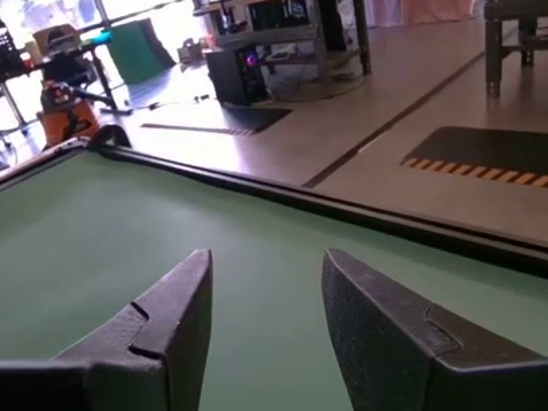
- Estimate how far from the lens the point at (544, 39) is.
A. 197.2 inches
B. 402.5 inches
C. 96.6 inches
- C
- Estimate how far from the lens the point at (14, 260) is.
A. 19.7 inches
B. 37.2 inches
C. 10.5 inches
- A
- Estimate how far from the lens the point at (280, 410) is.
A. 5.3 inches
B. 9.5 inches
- B
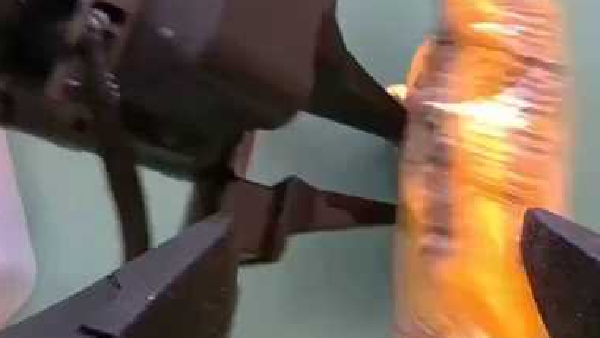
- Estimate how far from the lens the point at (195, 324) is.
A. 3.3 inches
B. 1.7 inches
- A
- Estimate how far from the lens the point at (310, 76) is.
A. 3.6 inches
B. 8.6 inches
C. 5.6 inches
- C
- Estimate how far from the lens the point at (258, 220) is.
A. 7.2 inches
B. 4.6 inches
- A
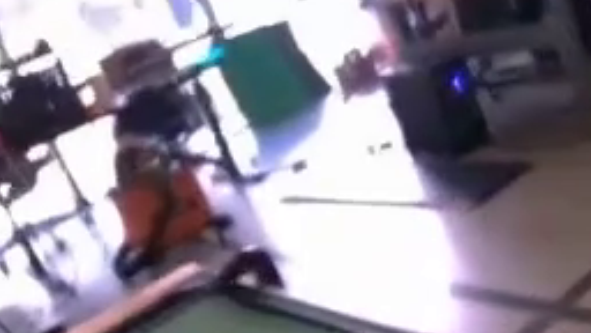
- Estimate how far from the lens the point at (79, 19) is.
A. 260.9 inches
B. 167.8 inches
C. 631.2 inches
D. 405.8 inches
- B
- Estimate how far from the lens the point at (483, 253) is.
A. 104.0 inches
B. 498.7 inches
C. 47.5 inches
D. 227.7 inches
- A
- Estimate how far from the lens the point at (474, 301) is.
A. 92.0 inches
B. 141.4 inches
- A
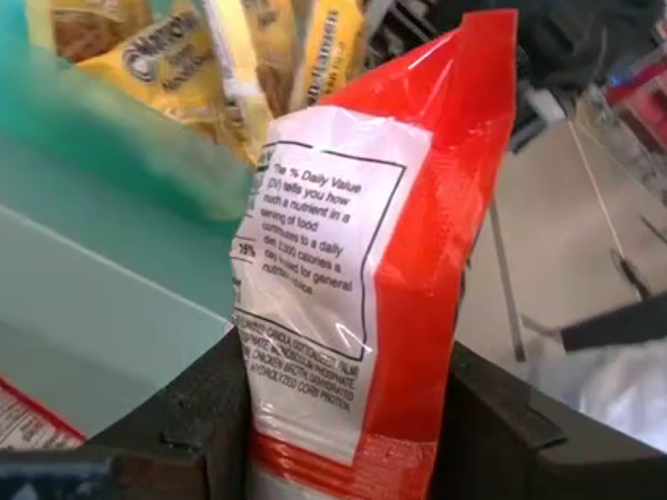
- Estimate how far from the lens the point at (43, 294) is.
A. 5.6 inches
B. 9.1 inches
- B
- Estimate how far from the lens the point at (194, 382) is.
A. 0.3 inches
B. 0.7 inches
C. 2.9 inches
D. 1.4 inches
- C
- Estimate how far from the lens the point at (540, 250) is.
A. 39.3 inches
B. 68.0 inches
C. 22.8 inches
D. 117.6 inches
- D
